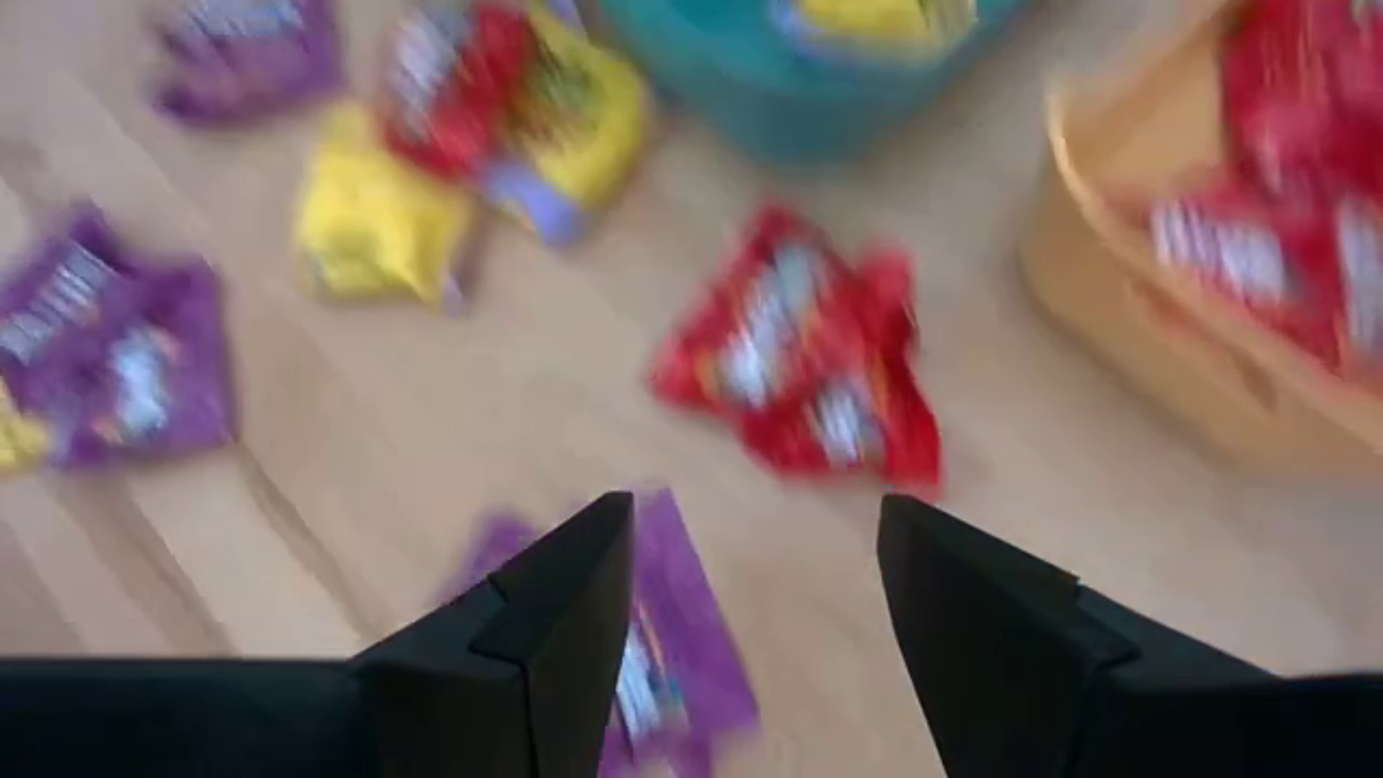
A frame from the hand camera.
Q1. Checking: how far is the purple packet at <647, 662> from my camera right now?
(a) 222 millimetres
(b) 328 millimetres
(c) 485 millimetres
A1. (a) 222 millimetres

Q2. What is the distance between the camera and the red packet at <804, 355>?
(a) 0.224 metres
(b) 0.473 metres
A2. (a) 0.224 metres

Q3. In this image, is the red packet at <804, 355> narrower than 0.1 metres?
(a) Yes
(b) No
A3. (a) Yes

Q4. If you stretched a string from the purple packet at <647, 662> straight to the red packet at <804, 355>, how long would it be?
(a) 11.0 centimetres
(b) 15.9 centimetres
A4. (a) 11.0 centimetres

